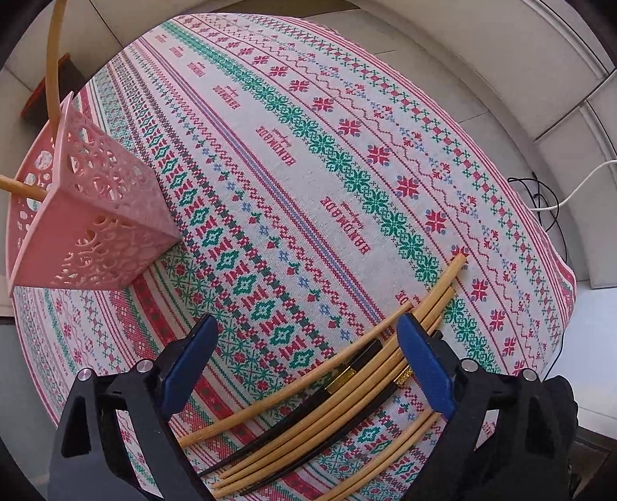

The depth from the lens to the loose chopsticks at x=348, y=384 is 12.2 centimeters.
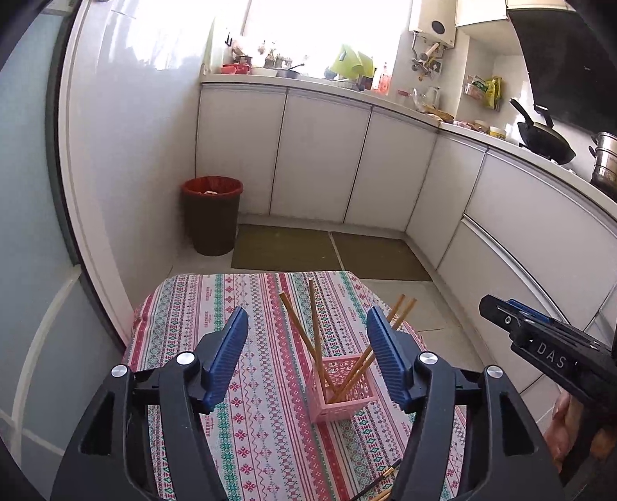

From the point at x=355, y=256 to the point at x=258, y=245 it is 48.9 centimeters.
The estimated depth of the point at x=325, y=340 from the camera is 45.0 centimeters.
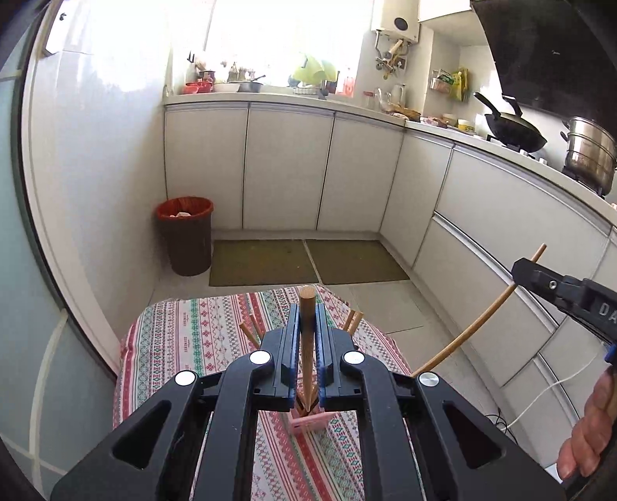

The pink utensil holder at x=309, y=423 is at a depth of 28.8 centimeters.
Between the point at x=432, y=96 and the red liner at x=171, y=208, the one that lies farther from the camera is the point at x=432, y=96.
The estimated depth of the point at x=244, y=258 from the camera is 117.1 centimeters.
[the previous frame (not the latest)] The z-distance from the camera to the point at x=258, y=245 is 114.3 centimeters.
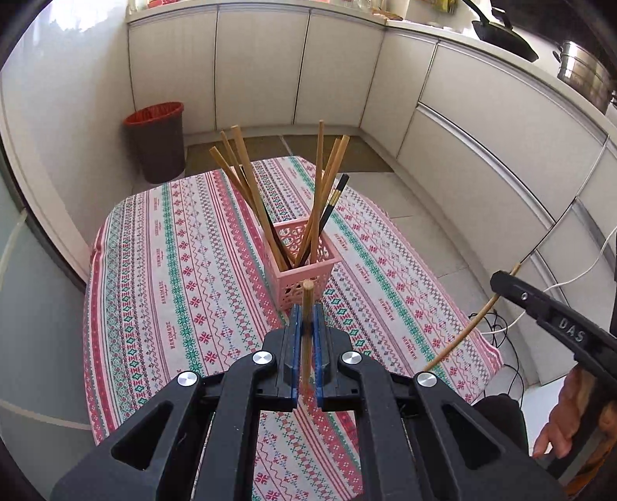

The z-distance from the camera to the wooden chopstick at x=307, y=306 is 11.4 centimeters.
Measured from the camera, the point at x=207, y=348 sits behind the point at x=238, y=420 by 22.9 centimeters.
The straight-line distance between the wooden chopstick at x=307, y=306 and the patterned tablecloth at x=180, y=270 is 30.4 centimeters.
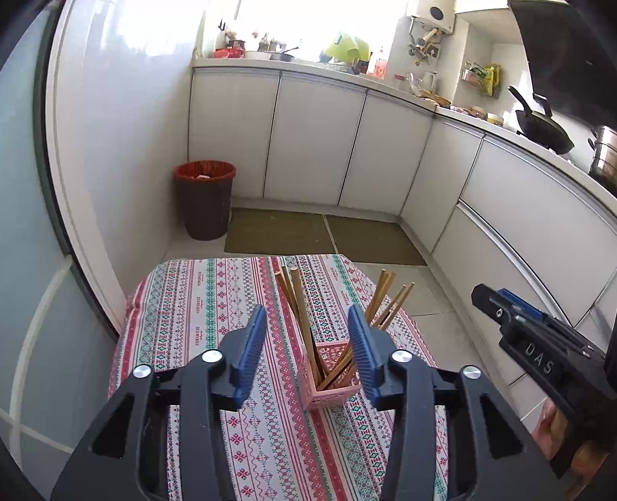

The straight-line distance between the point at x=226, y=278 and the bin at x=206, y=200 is 51.3 centimeters.
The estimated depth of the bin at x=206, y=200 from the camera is 88.0 centimeters.
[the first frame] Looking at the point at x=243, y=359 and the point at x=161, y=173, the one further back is the point at x=161, y=173.
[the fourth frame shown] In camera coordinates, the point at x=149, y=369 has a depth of 23.9 centimeters.
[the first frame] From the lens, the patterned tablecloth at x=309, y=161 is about 14.6 centimeters away.
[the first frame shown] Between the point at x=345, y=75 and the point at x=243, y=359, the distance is 22.2 centimeters.
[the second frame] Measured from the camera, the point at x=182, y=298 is 46.3 centimeters away.
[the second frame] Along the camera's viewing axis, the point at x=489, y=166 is 72.5 centimeters out.
